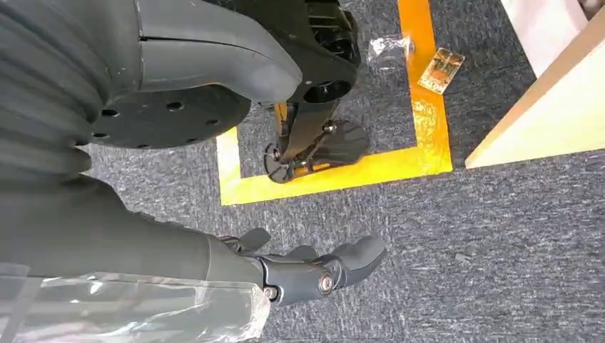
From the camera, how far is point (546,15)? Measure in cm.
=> Estimated at 47.3 cm.
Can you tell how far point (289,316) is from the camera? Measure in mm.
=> I'd say 662 mm.
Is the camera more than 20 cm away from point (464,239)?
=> Yes
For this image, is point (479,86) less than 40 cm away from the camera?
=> No
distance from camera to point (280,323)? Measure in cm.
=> I'd estimate 66.7 cm.
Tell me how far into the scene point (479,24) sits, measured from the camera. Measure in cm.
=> Looks like 58.7 cm.
